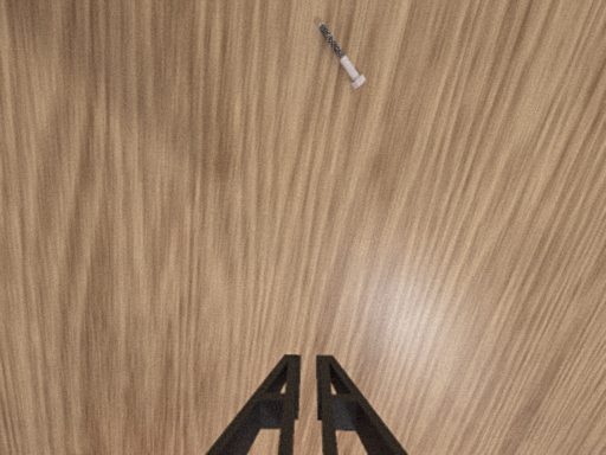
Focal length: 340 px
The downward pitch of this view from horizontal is 69°.
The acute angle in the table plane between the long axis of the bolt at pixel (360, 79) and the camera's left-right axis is 51°.
